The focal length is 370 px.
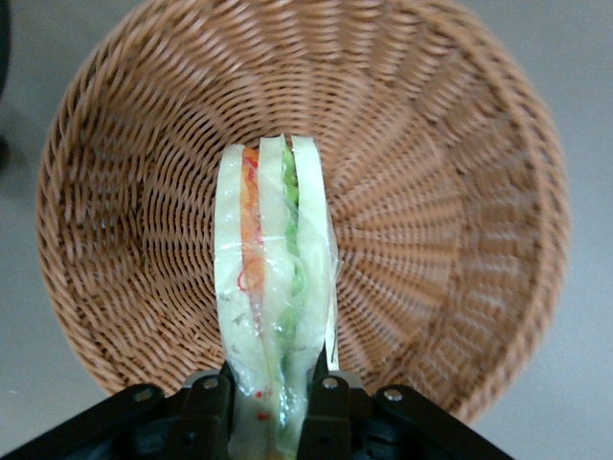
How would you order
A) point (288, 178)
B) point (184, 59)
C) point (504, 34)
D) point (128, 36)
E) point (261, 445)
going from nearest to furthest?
point (261, 445) → point (288, 178) → point (128, 36) → point (184, 59) → point (504, 34)

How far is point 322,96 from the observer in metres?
0.227

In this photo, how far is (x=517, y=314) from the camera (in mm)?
208

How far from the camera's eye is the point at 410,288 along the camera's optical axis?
0.247m

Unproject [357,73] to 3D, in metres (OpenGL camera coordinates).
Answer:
(0.029, 0.097, -0.223)

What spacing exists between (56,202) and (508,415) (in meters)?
0.337

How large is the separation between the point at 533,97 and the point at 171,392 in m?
0.272

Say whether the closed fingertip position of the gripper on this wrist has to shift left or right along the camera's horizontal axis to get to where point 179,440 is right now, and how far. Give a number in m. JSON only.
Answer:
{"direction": "left", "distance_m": 0.018}

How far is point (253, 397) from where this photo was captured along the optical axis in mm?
125

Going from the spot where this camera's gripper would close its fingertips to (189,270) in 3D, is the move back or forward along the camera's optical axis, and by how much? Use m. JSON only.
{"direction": "forward", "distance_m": 0.088}

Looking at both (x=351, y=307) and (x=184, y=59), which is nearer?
(x=184, y=59)

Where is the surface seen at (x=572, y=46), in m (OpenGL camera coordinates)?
(0.164, 0.118, -0.231)

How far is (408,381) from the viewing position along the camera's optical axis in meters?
0.245

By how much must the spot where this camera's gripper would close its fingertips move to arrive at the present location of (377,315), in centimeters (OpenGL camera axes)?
(5.9, -0.2, -8.8)

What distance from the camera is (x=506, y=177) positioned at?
0.206 meters

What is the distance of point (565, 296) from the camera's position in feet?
0.853

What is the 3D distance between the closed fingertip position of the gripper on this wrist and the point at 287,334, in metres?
0.039

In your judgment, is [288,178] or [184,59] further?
[184,59]

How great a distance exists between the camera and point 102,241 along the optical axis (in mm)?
233

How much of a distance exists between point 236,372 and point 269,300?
1.06 inches

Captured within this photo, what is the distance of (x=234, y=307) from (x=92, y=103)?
5.87 inches

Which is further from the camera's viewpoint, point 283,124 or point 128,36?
point 283,124

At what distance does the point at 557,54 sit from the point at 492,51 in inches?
3.45

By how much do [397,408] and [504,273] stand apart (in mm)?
149

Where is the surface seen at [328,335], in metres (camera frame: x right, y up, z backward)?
(0.007, -0.038, -0.139)

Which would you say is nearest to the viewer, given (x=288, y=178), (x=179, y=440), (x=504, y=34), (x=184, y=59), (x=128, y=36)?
(x=179, y=440)

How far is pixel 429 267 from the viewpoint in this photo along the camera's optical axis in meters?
0.243
